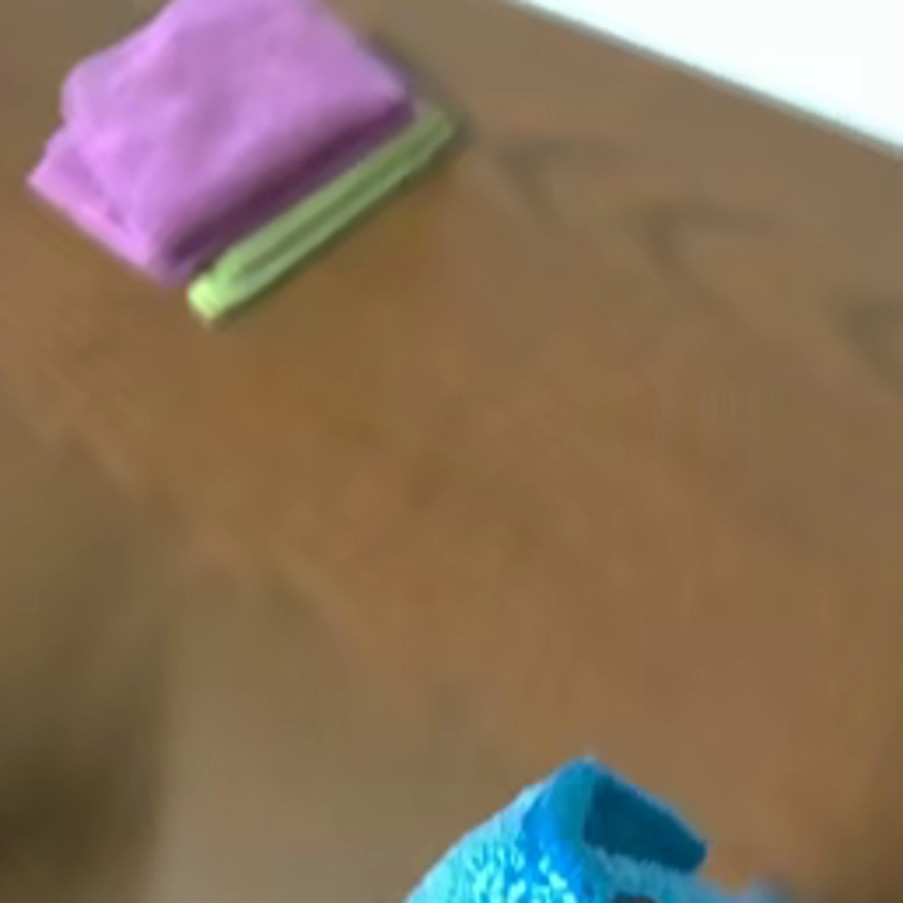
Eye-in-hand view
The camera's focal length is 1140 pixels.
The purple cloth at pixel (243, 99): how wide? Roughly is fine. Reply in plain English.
About 15 cm across.
